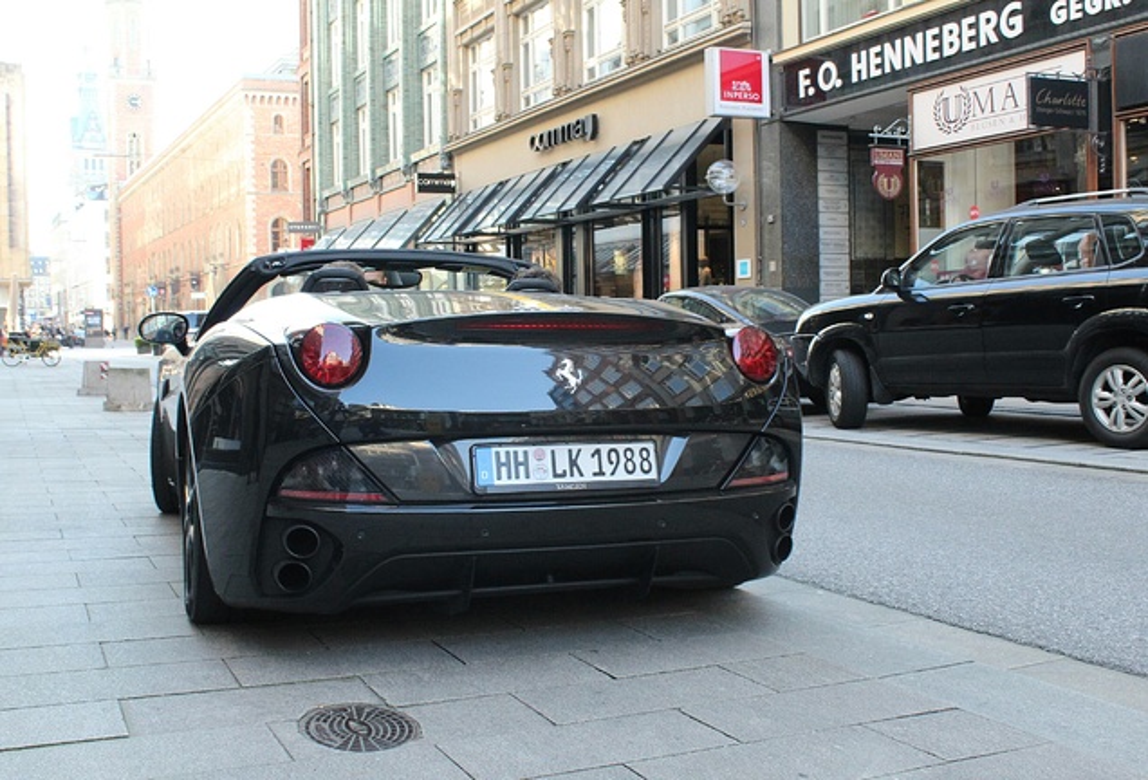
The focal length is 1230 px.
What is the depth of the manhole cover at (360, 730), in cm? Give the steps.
Opposite edges: (298, 727), (420, 727)
Actual size: about 31.2 cm
Size in the image = 420 - 298 = 122 px
Depth = focal length * actual size / size in the image = 1230 * 31.2 / 122 = 314.6 cm
